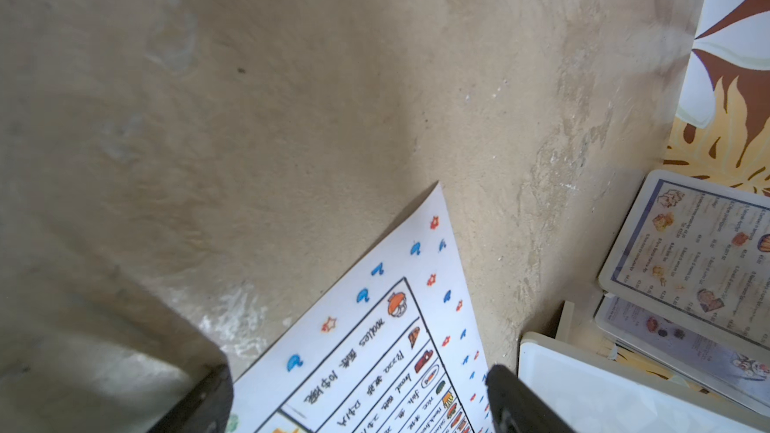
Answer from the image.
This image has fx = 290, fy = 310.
How far is the narrow rack at pixel column 626, row 411 in front of your fingers, counting only the gripper's forward direction?
Answer: 7.8 centimetres
Lateral shift needed to align the end effector with the narrow rack at pixel column 626, row 411?
Answer: right by 20.7 centimetres
From what the wrist cam shows, up or down to be dead-on the narrow rack at pixel column 626, row 411?
Answer: down
